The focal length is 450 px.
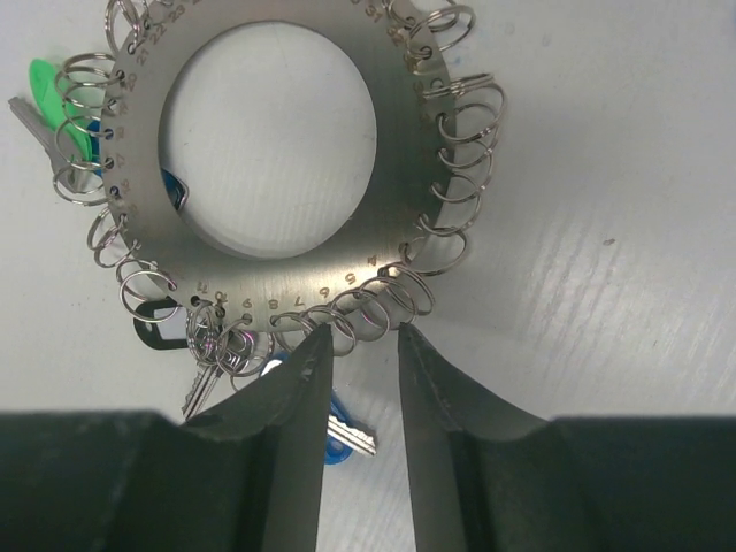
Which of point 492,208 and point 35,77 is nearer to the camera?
point 492,208

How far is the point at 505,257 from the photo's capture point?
15.2cm

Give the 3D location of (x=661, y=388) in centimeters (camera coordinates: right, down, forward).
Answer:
(9.5, 3.4, 14.5)

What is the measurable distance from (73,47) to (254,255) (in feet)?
0.39

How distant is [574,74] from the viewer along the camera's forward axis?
0.14 meters

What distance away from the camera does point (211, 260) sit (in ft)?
0.58

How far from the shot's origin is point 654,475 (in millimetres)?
31

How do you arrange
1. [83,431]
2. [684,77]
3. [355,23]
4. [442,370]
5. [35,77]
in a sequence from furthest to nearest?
[35,77] > [355,23] > [684,77] > [442,370] > [83,431]

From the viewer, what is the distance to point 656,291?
142 millimetres

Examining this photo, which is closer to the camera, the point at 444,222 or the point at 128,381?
the point at 444,222

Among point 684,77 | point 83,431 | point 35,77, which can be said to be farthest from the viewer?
point 35,77

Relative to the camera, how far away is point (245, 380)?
0.602 ft

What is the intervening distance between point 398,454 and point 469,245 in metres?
0.08

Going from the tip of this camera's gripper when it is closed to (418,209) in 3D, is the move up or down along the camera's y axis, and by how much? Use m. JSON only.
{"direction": "up", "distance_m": 0.042}

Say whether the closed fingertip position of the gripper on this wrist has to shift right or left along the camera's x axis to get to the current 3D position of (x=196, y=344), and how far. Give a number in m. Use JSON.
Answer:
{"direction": "left", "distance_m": 0.071}

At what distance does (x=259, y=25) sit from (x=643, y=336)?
173mm

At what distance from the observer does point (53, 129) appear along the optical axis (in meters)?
0.19

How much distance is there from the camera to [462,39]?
0.485 ft

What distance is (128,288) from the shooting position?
7.49 inches

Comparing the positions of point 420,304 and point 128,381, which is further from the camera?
point 128,381

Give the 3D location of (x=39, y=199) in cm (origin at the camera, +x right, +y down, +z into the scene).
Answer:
(-14.8, -3.7, 19.9)

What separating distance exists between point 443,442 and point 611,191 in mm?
116

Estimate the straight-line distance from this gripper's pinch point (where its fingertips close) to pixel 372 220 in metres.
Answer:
0.04

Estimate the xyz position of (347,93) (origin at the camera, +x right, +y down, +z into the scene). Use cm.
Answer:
(-0.8, -6.7, 15.9)

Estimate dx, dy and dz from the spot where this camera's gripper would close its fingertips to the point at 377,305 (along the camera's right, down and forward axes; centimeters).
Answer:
(0.4, -0.9, 1.6)

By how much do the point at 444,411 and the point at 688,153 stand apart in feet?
0.39
